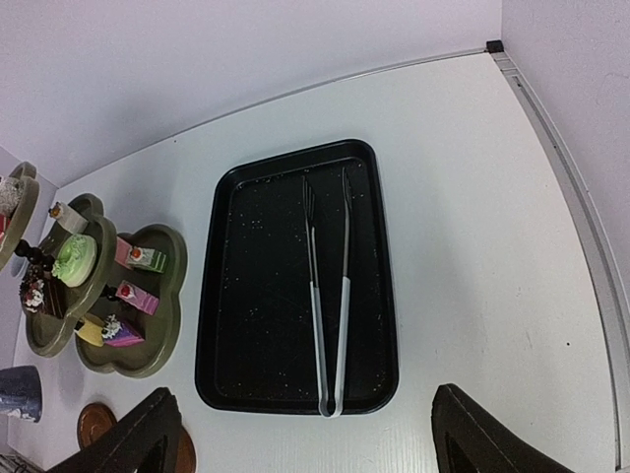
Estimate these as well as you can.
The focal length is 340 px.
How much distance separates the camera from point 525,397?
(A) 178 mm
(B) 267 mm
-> (B)
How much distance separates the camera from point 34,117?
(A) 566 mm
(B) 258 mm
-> (A)
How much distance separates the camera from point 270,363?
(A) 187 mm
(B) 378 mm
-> (B)
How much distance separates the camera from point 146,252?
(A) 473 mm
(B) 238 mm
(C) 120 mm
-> (A)
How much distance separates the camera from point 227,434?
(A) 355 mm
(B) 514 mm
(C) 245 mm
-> (A)
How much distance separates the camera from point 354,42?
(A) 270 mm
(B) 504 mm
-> (B)
